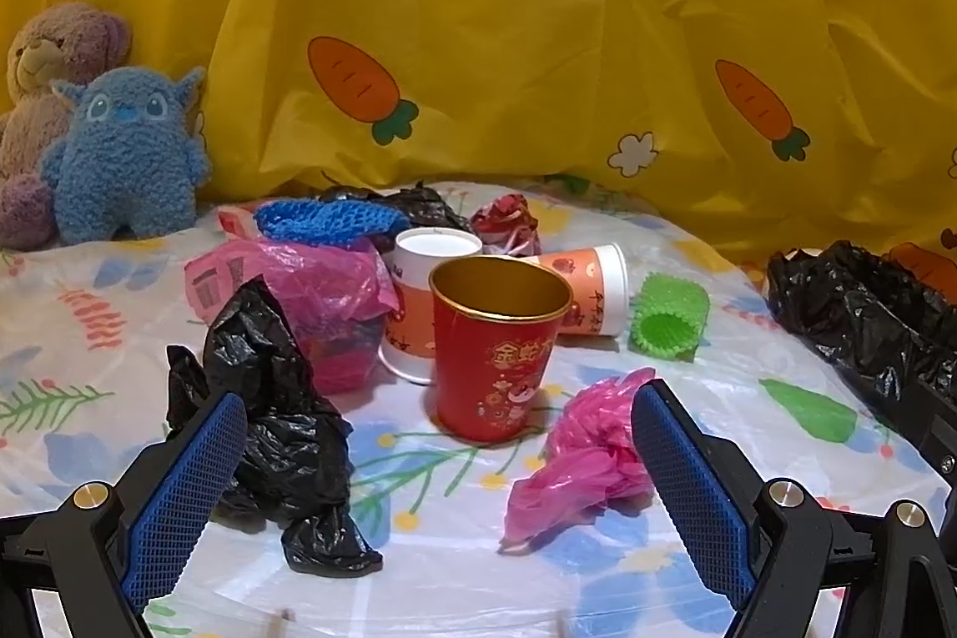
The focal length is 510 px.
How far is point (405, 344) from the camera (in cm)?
30.4
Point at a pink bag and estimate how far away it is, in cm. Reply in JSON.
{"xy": [591, 466], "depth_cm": 18.8}
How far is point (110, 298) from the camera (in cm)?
36.0
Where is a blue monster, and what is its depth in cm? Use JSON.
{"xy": [128, 165], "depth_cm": 45.3}
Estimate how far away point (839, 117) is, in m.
0.47
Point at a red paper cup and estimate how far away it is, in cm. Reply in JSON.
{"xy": [503, 372], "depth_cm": 23.5}
